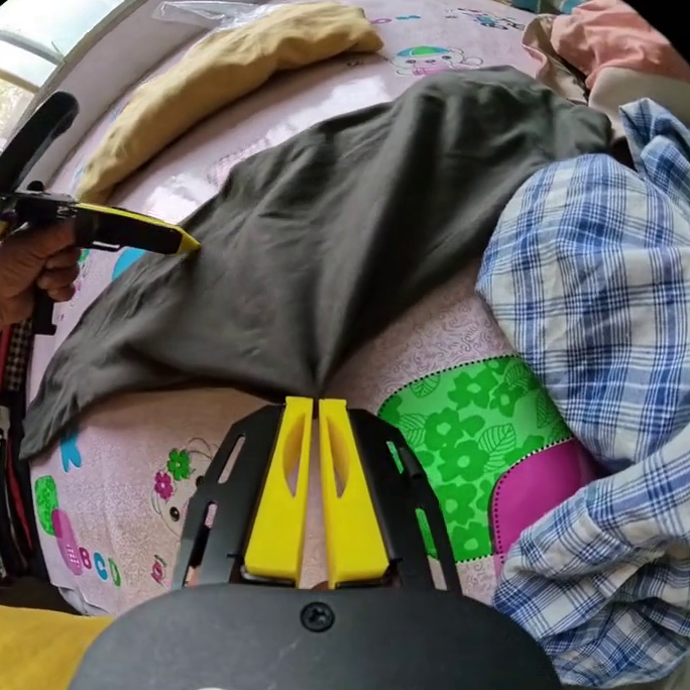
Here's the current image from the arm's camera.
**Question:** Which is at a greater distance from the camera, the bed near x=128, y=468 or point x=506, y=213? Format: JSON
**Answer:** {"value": "bed near x=128, y=468"}

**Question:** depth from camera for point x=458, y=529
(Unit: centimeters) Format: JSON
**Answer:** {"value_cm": 17.2}

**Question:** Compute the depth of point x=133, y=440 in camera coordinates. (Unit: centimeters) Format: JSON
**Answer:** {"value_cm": 29.2}

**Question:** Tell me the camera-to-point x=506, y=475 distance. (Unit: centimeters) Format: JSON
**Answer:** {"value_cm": 17.5}

